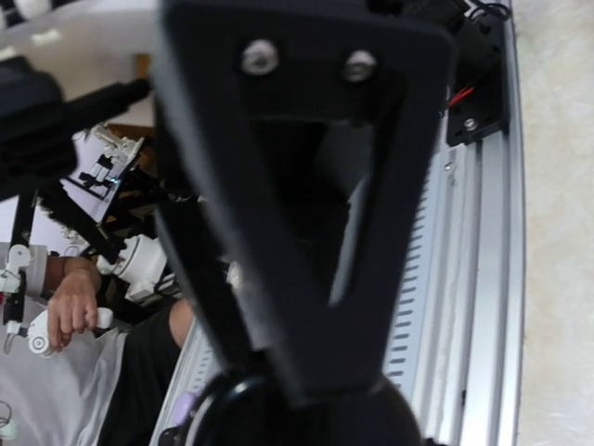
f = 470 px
Q: Now determine: the spot at pixel (198, 118) or the spot at pixel (161, 357), which is farther from the camera?
A: The spot at pixel (161, 357)
Q: Now determine: the spot at pixel (332, 103) or the spot at pixel (153, 411), which is farther from the camera?
A: The spot at pixel (153, 411)
Q: Now determine: the spot at pixel (109, 242) or the spot at pixel (166, 365), which is farther from the camera?
A: The spot at pixel (109, 242)
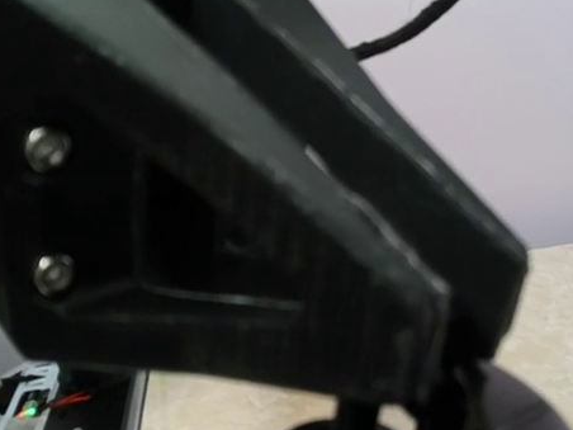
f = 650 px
Q: Now determine: the spot at pixel (386, 377) or the spot at pixel (463, 14), which is farther from the camera?
A: The spot at pixel (463, 14)
Q: Now determine: the spot at pixel (60, 272) or the spot at pixel (481, 231), which is farther from the camera?
A: The spot at pixel (60, 272)
Q: Now determine: the spot at pixel (413, 154) or the spot at pixel (519, 112), which is farther from the camera?
A: The spot at pixel (519, 112)
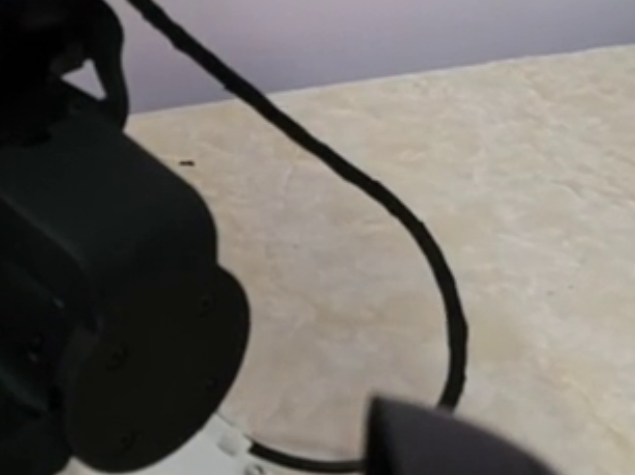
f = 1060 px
Q: Now determine: the spot at pixel (544, 310) or the spot at pixel (532, 133), which is farther from the camera?
A: The spot at pixel (532, 133)
Q: Now determine: the spot at pixel (480, 278) or the spot at pixel (223, 171), which is farther from the camera?
A: The spot at pixel (223, 171)
Q: Now determine: the spot at pixel (532, 399) or the spot at pixel (416, 191), which is farther from the camera?
A: The spot at pixel (416, 191)
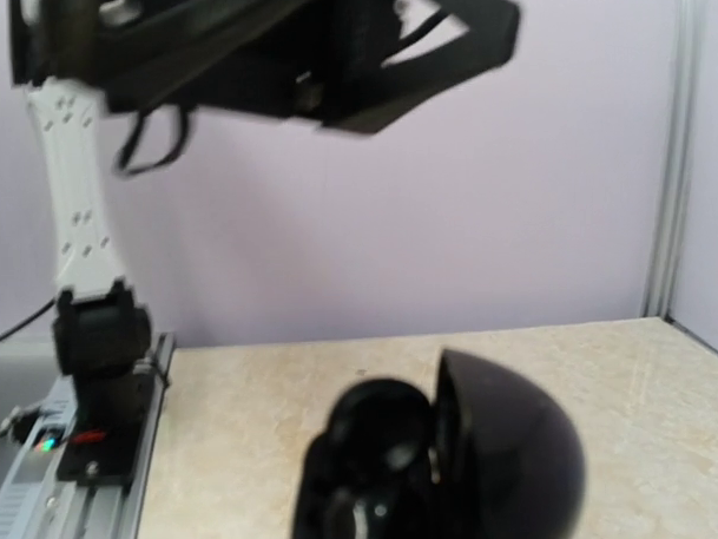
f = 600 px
Q: Now determine: the spot at pixel (527, 332) or the spot at pixel (237, 521), which is farther from the camera?
A: The spot at pixel (527, 332)
Q: Now determine: the spot at pixel (34, 461) or the spot at pixel (314, 140), which is farther from the camera?
A: The spot at pixel (314, 140)
